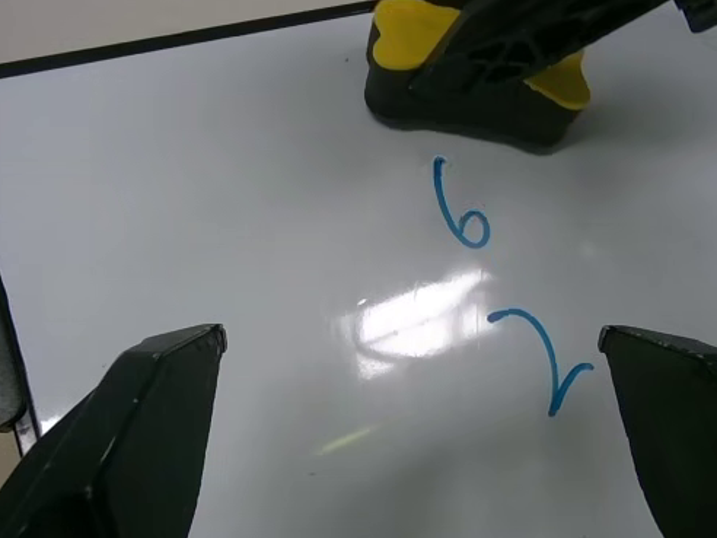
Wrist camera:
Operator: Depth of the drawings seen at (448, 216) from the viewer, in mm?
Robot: Somewhere near 176 millimeters.
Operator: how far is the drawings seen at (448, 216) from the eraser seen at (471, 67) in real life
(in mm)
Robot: ~43 millimeters
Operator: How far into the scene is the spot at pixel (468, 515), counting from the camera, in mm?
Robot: About 146 millimeters.
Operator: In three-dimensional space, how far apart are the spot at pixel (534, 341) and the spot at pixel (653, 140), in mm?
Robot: I get 90 millimeters.
